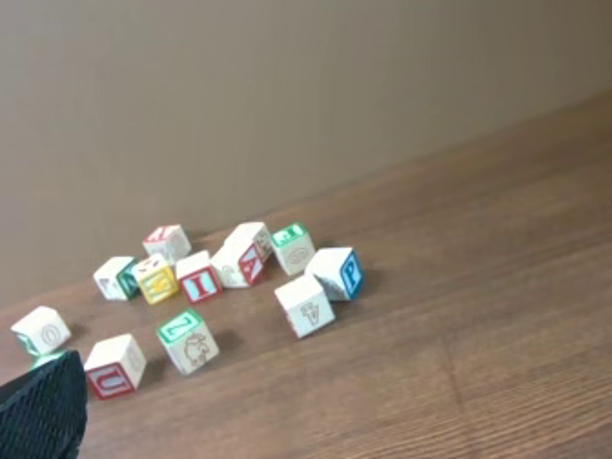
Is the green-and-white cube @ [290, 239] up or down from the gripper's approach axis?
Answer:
down
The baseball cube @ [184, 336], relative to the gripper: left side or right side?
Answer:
left
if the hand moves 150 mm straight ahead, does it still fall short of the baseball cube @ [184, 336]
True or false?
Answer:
true
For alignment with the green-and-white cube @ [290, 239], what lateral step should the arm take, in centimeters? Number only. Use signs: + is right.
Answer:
-7.1
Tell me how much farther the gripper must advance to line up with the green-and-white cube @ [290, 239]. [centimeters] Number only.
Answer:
36.2
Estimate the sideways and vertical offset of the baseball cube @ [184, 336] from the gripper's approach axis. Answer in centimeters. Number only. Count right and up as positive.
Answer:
-13.7, -21.4
